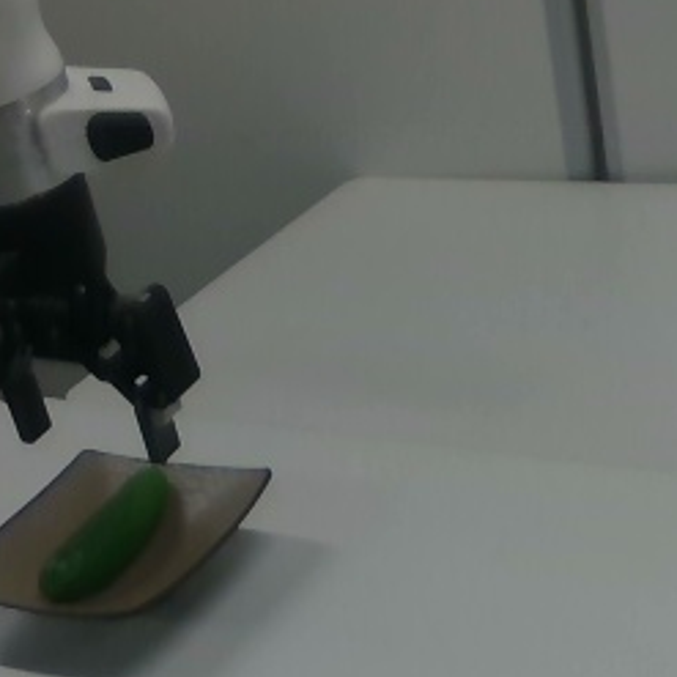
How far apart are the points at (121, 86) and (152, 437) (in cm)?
18.8
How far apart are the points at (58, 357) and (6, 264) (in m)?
0.076
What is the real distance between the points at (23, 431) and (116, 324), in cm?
10.7
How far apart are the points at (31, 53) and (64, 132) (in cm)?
4.0
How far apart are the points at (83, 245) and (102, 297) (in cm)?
3.3
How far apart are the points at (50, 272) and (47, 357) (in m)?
0.072
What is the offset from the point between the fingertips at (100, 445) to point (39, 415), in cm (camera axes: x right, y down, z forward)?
-3.8, -1.8, 1.5
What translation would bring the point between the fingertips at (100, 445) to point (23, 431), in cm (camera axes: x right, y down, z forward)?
-4.6, -0.8, 0.6
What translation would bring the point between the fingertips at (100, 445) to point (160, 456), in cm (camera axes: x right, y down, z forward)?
4.0, 0.8, -3.0
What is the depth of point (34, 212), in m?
0.838
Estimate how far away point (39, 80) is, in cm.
80.7
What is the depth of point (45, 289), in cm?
85.7
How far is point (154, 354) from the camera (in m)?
0.873
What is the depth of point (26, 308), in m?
0.896
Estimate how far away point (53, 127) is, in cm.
81.4
